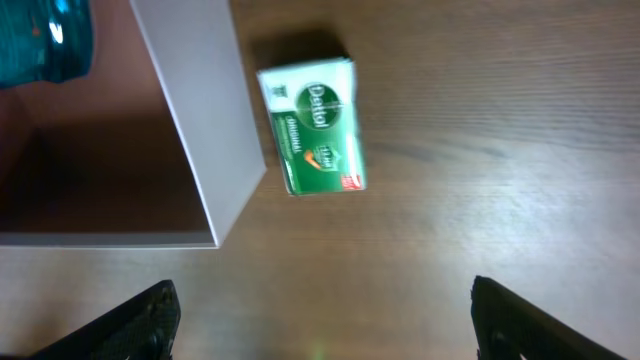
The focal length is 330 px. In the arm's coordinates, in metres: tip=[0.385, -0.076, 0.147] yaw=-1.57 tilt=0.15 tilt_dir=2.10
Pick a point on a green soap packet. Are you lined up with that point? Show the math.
Green soap packet: pixel (307, 89)
Going straight down, the gripper lands at: (343, 140)
Error right in the image ≈ -0.022 m
Error up in the image ≈ 0.031 m
Image right, in the arm's axes = (cos(yaw), sin(yaw)) = (cos(-1.57), sin(-1.57)) = (0.001, -1.000)
Image up, in the arm's axes = (-sin(yaw), cos(yaw)) = (1.000, 0.001)
Move = error right × image right + error up × image up = -0.022 × (0.001, -1.000) + 0.031 × (1.000, 0.001) = (0.031, 0.022) m
Goal = tip + move = (0.385, -0.076) + (0.031, 0.022) = (0.416, -0.054) m
Distance to move = √(0.031² + 0.022²) = 0.038 m
Lined up (within 0.02 m)? 0.038 ≥ 0.02, so no
